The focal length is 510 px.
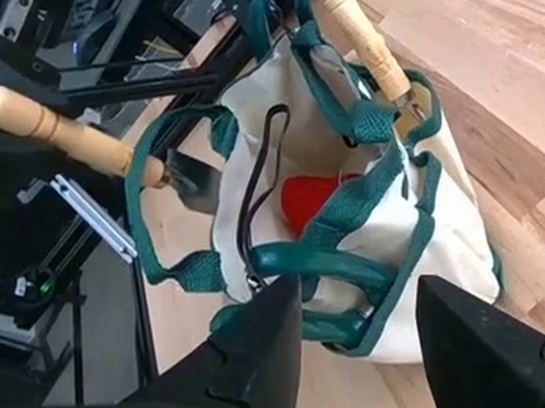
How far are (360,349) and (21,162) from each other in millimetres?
183

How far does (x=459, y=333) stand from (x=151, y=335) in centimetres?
54.7

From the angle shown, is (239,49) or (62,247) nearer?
(239,49)

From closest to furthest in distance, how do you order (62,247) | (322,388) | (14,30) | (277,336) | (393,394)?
(277,336)
(14,30)
(393,394)
(322,388)
(62,247)

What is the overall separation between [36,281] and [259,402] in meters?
0.88

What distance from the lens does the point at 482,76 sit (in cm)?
38.7

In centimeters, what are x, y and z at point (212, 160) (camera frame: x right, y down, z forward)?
(-7.3, -5.4, 64.8)

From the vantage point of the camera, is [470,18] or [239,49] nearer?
[470,18]

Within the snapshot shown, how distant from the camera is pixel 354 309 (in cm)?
22.9

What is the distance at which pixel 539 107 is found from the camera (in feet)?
1.11

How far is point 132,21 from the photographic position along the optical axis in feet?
3.32

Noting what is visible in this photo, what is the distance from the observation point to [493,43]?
15.45 inches

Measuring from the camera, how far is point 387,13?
51.2 centimetres

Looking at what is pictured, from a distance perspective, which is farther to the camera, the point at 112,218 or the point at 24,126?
the point at 112,218

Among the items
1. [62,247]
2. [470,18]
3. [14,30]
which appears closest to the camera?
[14,30]

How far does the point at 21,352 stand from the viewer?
310.5 cm

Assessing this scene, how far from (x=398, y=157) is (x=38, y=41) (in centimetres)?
22.0

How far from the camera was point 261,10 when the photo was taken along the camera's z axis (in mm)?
333

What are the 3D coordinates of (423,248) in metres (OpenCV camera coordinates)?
(0.073, 0.021, 0.237)

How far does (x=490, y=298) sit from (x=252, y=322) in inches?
8.70

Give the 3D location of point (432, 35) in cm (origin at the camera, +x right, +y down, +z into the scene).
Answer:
(14.6, -15.3, 44.8)

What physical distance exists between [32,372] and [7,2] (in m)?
3.13

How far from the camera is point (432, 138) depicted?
0.877 ft
